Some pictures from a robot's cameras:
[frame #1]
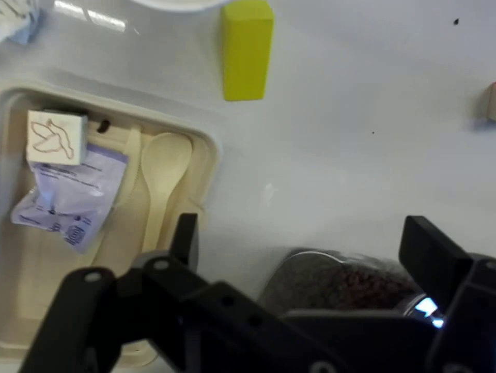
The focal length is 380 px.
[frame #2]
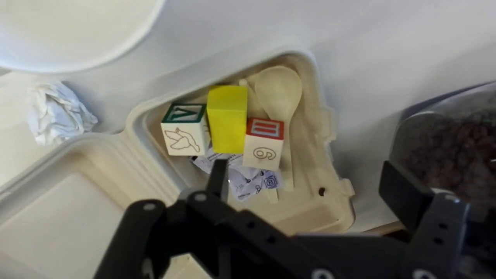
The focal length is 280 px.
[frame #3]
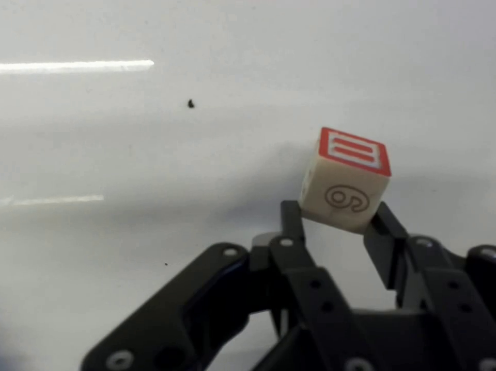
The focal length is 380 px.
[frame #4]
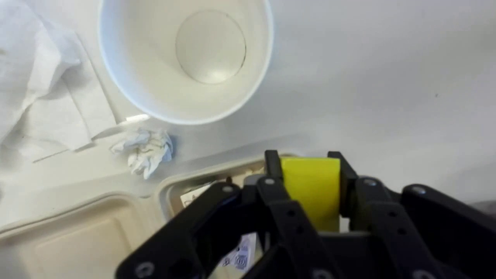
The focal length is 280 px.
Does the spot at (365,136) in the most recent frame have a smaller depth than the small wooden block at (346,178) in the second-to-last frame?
no

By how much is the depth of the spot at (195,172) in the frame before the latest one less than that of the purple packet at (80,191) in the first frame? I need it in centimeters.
6.1 cm

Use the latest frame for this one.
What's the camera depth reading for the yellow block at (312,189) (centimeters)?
14.0 cm

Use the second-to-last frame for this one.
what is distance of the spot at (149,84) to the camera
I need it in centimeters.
18.0 cm

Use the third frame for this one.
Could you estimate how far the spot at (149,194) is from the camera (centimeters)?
20.6 cm

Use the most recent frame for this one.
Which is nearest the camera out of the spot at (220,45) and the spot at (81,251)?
the spot at (220,45)

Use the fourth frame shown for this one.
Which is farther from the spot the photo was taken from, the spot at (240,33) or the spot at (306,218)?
the spot at (240,33)

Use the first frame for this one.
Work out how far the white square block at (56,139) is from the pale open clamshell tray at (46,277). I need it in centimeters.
13.5 cm

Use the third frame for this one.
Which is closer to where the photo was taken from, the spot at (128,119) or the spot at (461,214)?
the spot at (128,119)

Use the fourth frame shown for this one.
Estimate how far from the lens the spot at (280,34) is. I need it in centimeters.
25.0 cm

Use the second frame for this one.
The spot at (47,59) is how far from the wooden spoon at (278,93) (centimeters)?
15.9 cm

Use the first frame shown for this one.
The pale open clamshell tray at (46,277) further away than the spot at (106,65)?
yes

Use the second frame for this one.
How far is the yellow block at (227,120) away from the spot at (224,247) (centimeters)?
13.2 cm

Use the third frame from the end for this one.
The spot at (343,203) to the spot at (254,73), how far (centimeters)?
17.3 cm

